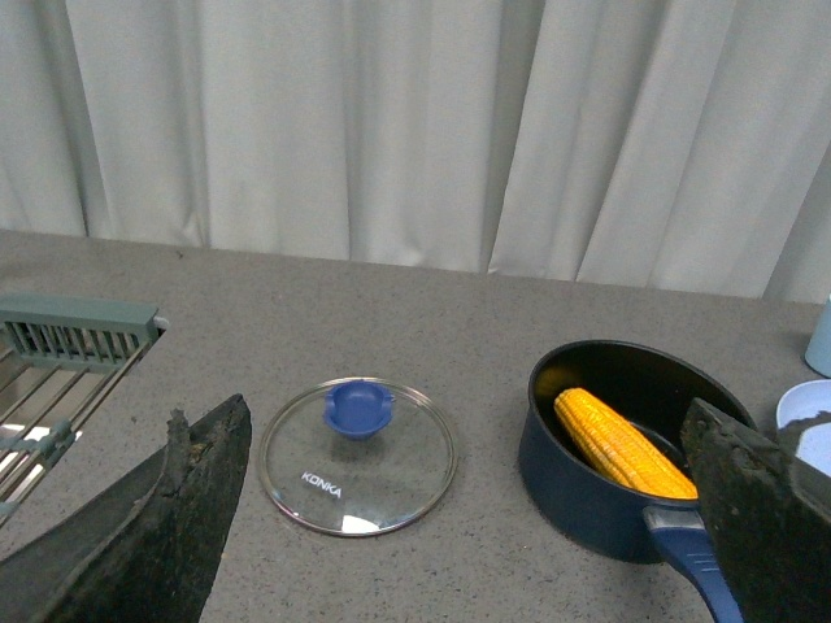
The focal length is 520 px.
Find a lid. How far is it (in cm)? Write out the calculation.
Location: (357, 454)
Edge pixels: (259, 457), (457, 457)
Span in the image = 457 − 259 = 198 px
True span ≈ 16.8 cm
Distance = focal length × true span ÷ span in the image = 520 × 16.8 ÷ 198 = 44.1 cm
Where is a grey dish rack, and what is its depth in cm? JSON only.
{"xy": [59, 358], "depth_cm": 63.2}
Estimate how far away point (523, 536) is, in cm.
39.3
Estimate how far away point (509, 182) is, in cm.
64.4
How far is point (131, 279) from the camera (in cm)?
67.1
